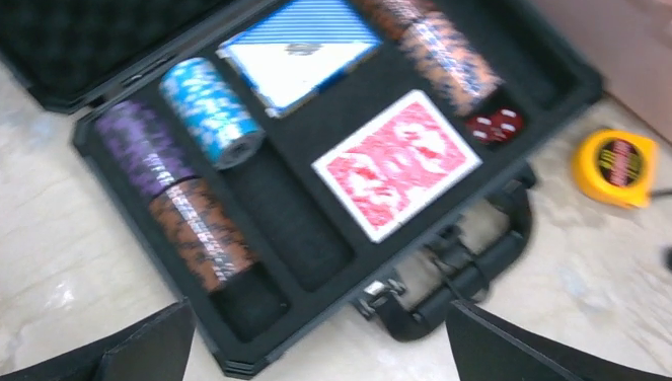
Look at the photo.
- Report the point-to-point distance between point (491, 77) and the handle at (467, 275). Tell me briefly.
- 0.138 m
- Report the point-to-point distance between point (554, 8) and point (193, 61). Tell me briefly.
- 0.272 m
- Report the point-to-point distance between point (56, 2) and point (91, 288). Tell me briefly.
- 0.201 m
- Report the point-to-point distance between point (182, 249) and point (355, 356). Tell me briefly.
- 0.147 m
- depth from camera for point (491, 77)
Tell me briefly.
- It's about 0.299 m away.
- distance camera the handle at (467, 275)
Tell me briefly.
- Its depth is about 0.315 m.
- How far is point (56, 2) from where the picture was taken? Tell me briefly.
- Roughly 0.288 m from the viewpoint.
